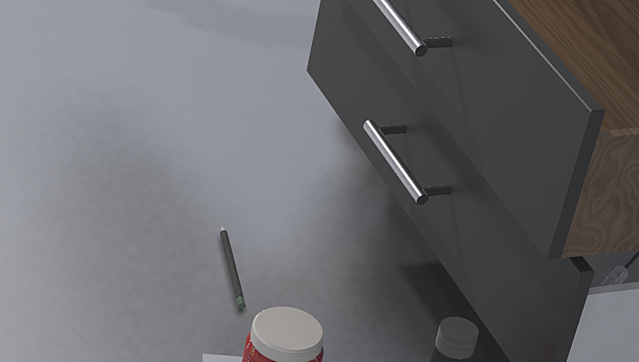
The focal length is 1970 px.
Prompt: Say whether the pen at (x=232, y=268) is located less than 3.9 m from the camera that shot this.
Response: Yes.

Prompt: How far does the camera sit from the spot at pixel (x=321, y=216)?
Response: Somewhere near 1.99 m.

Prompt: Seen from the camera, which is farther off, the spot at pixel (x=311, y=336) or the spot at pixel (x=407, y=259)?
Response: The spot at pixel (x=407, y=259) is the more distant one.

